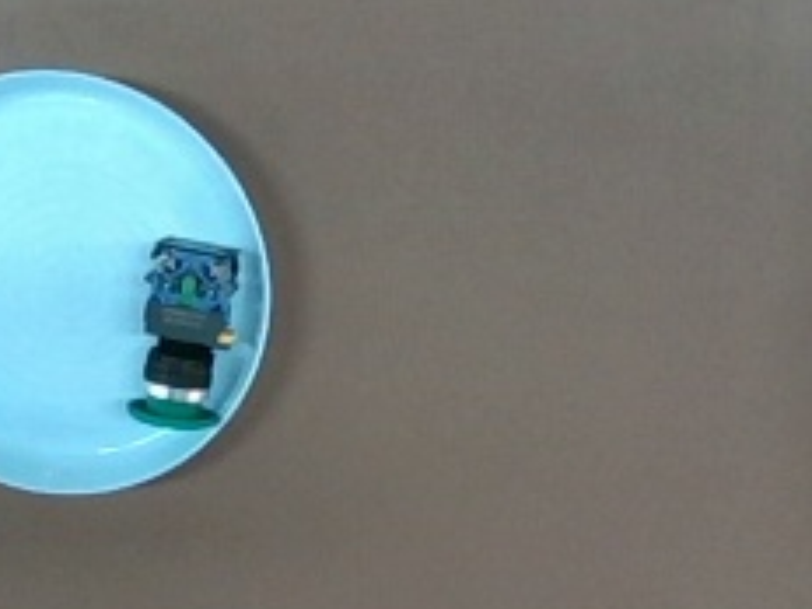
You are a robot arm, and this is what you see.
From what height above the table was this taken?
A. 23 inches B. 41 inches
A
